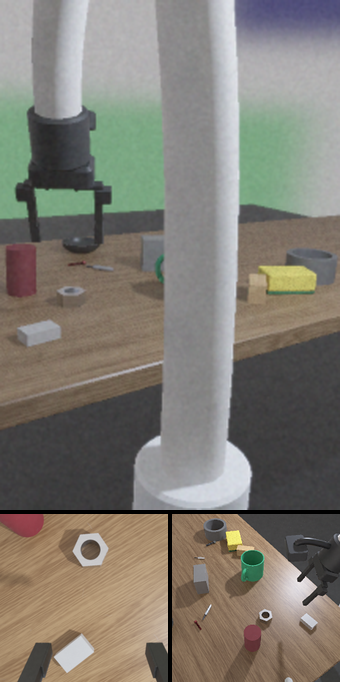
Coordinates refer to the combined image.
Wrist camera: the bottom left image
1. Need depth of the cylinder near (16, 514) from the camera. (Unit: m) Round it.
0.20m.
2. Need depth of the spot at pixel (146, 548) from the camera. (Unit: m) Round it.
0.25m.
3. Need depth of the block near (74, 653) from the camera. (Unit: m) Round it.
0.25m.
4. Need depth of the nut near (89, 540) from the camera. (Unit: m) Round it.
0.24m.
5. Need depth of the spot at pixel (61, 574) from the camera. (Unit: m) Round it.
0.26m.
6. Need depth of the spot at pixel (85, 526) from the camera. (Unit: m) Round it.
0.26m.
